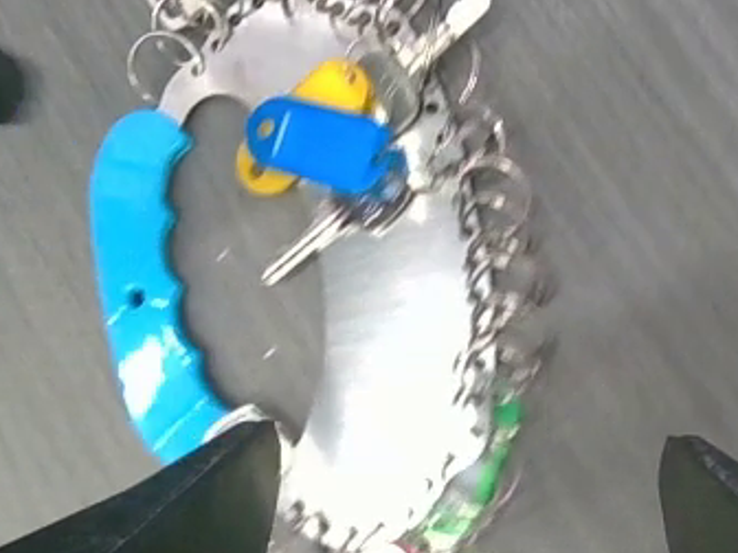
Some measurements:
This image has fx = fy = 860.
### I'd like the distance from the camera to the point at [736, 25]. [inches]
9.1

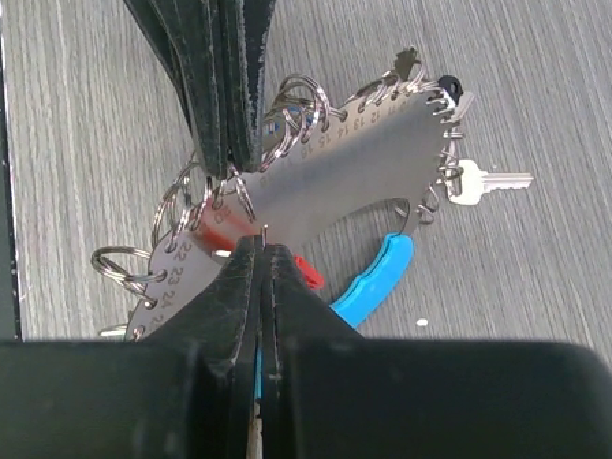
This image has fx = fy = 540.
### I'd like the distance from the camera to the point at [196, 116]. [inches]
5.2

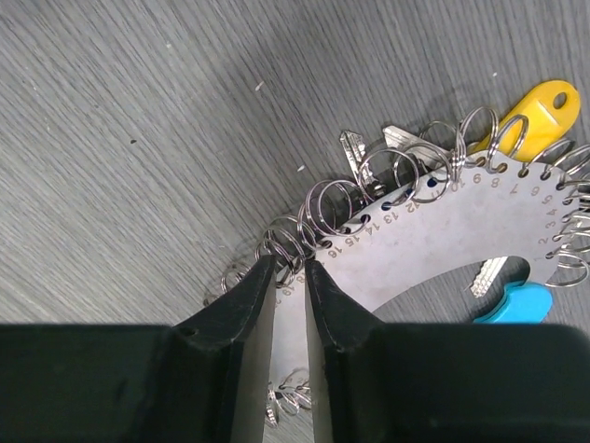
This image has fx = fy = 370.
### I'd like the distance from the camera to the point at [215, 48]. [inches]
4.8

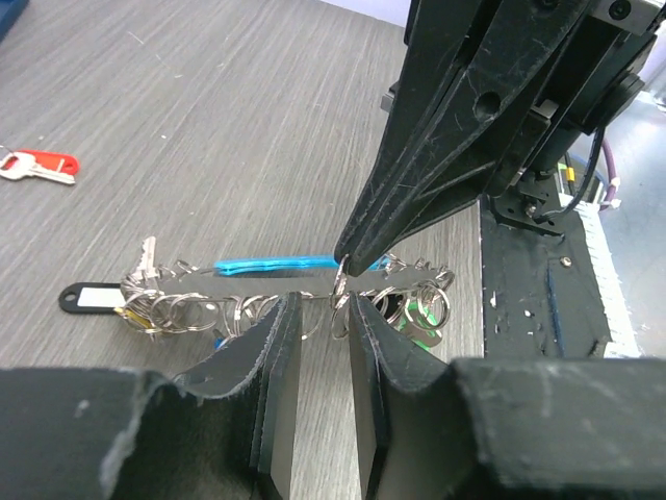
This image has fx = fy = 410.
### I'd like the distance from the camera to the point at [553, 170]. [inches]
16.4

